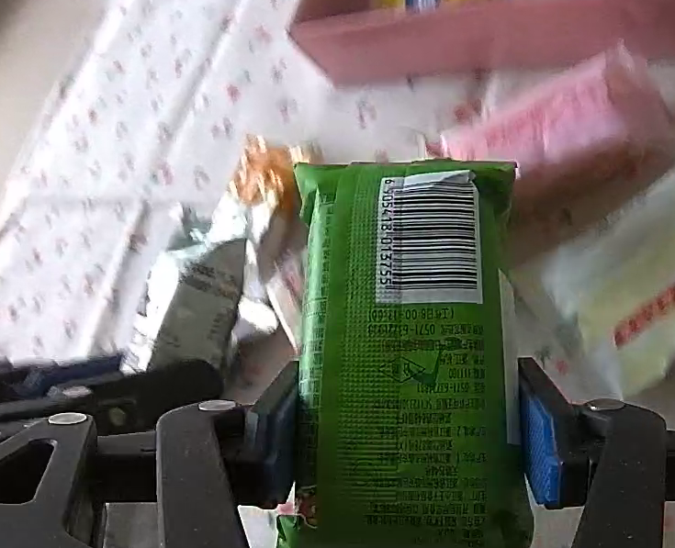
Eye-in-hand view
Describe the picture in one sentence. A gripper holds a packet with a barcode above a table with a floral cloth, where other wrappers and a box are lying.
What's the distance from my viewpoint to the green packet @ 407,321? 12.0 centimeters.
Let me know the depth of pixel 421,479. 10.9 centimeters.
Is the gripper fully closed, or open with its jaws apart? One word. Open
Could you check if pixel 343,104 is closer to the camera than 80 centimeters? Yes.
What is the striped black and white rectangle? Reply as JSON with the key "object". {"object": "barcode"}
